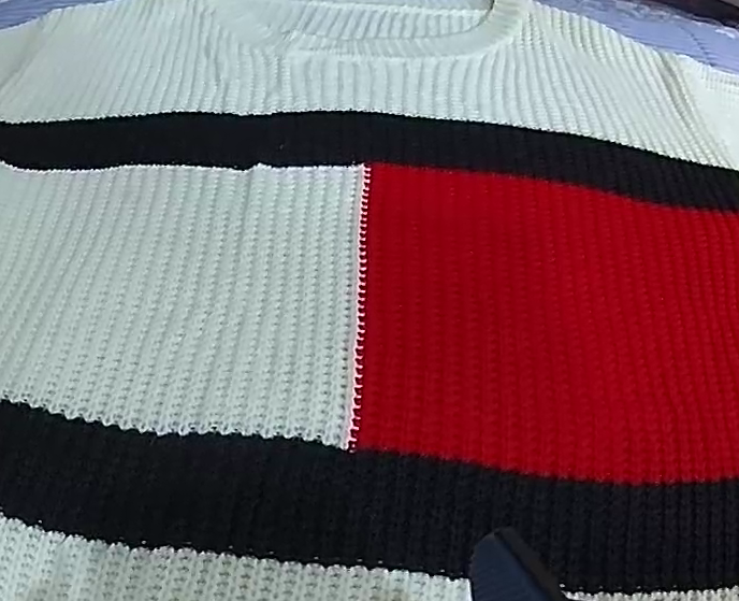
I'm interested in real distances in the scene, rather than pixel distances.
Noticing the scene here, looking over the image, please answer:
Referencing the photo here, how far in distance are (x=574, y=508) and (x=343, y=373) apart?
0.341 ft

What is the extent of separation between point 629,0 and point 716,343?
1.226 ft

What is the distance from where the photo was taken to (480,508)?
0.226 meters

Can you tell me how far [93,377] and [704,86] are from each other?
16.84 inches

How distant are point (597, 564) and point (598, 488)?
0.098 feet

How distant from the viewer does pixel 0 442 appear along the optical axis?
22.2cm

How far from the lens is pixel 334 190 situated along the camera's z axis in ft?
1.056

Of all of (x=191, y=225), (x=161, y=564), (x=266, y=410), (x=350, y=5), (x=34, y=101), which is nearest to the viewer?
(x=161, y=564)

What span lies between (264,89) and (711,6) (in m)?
0.460

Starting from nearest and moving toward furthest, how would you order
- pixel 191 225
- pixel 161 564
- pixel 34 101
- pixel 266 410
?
pixel 161 564
pixel 266 410
pixel 191 225
pixel 34 101

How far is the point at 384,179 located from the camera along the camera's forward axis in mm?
328

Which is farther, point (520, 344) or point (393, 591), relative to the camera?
point (520, 344)

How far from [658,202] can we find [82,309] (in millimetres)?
298

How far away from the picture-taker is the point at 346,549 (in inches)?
8.36

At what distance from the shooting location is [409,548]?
214 mm

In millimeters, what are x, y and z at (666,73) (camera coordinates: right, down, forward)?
(216, -156, 409)

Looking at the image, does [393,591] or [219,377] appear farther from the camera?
[219,377]

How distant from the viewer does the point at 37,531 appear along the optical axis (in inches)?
7.97

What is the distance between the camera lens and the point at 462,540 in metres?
0.218

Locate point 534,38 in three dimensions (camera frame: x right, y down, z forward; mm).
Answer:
(120, -175, 414)

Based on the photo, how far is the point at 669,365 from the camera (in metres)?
0.271

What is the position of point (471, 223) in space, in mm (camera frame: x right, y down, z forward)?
(50, -37, 314)

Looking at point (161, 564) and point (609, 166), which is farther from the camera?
point (609, 166)
